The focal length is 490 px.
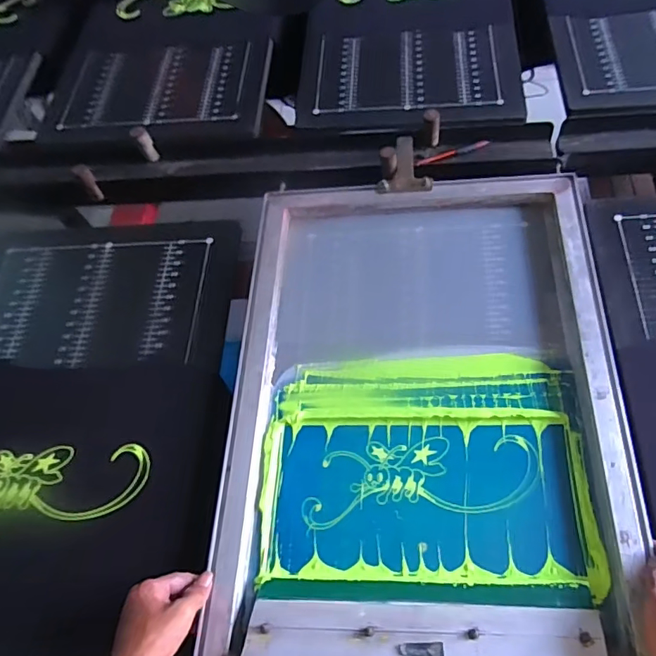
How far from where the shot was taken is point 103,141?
936 mm

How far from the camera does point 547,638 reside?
16.06 inches

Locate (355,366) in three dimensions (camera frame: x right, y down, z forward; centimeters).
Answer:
(4.1, 5.3, 63.5)

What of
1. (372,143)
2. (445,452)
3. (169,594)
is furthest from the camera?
(372,143)

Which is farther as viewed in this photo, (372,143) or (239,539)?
(372,143)

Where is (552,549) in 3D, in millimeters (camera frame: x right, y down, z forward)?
(243, 239, 472)

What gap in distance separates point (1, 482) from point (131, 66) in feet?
2.589

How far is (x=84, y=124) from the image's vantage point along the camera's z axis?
0.988 metres

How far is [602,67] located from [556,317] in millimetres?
518

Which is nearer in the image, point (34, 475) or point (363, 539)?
point (363, 539)

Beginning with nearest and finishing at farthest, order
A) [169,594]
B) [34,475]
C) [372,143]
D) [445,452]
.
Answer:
1. [169,594]
2. [445,452]
3. [34,475]
4. [372,143]

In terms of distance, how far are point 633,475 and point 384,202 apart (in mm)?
500

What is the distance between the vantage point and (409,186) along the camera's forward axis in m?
0.741

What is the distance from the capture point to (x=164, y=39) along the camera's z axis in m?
1.086

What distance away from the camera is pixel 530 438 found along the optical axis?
1.764ft

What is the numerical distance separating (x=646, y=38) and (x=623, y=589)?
3.026 ft

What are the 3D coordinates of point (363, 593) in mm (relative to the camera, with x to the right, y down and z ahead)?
(39, 283, 487)

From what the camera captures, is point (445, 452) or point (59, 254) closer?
point (445, 452)

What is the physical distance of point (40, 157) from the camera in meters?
0.937

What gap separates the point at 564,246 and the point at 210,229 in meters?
0.520

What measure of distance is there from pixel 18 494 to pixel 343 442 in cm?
40.2

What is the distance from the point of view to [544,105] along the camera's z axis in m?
0.821

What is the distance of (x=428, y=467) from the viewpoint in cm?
55.1
